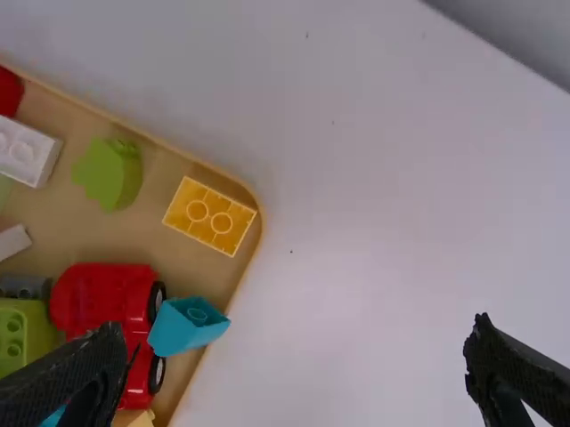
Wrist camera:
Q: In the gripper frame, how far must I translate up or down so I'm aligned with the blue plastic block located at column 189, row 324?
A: Down: 74 millimeters
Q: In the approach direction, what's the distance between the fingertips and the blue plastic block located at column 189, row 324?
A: 85 millimeters
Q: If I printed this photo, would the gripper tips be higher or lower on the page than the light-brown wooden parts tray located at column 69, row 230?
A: Lower
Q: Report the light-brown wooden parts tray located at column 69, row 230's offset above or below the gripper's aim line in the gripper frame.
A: Down: 36 millimeters
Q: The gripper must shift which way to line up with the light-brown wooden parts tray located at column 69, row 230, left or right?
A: Left
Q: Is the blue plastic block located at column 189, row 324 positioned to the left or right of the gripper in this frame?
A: Left
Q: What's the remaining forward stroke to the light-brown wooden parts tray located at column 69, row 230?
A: 131 millimeters
